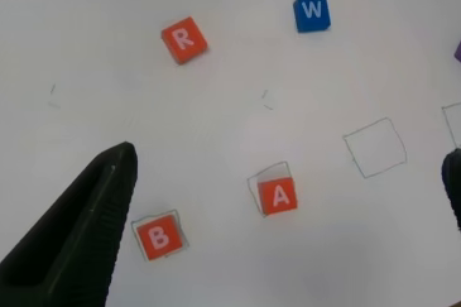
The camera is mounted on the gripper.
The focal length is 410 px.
To grab the blue cube at pixel (x=311, y=10) from the side while staying clear of the block at pixel (x=182, y=37), approach from its left or right side, camera's view?
right
If the column index for the blue cube at pixel (x=311, y=10) were accidentally copied from the block at pixel (x=182, y=37), would it be too small or too large, with columns numbered left to right?
too small
